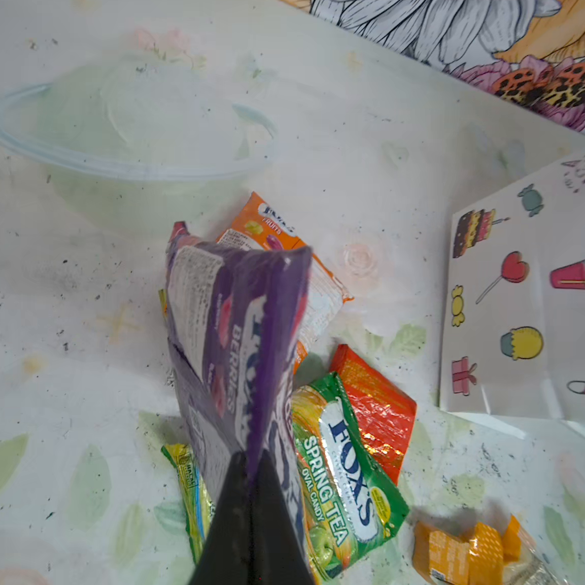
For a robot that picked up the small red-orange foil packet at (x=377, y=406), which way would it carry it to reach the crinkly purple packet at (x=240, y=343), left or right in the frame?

Left

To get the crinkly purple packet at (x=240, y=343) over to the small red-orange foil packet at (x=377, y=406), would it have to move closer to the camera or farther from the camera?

Farther

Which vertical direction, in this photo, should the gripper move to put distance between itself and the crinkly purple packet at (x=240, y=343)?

Down

